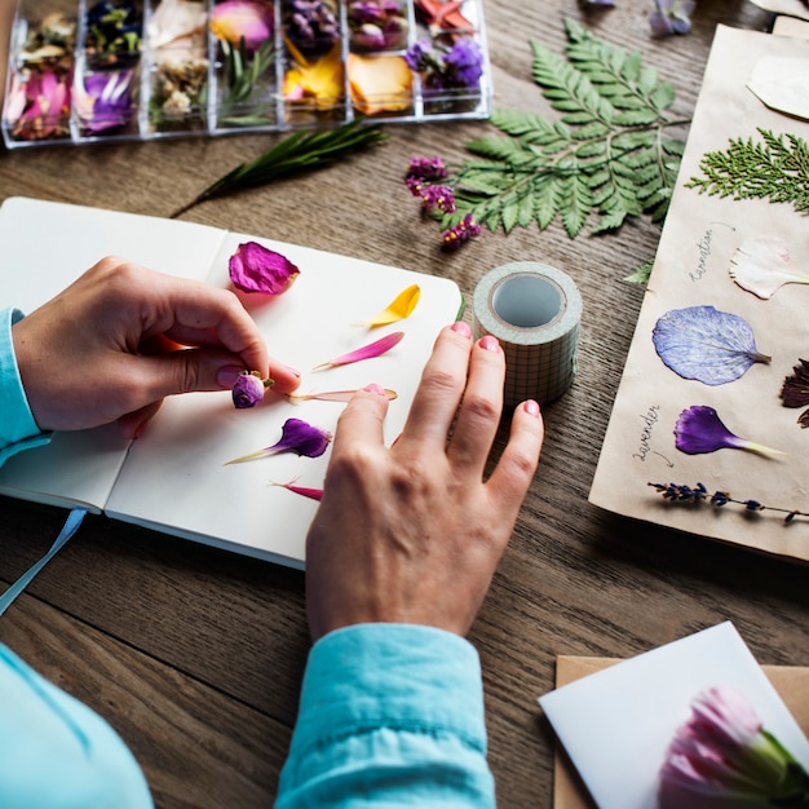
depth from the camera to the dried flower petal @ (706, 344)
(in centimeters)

The dried flower petal @ (706, 344) sits about 68.0 cm away.

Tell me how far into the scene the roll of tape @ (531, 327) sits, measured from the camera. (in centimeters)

About 66.9 cm from the camera.

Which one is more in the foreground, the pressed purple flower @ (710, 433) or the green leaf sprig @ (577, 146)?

Going with the pressed purple flower.

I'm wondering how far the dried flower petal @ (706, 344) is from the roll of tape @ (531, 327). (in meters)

Best guess: 0.093 m.

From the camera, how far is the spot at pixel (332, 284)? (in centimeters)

Close to 73.3 cm.

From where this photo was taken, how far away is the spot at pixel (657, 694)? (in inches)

Depth: 23.8 in.

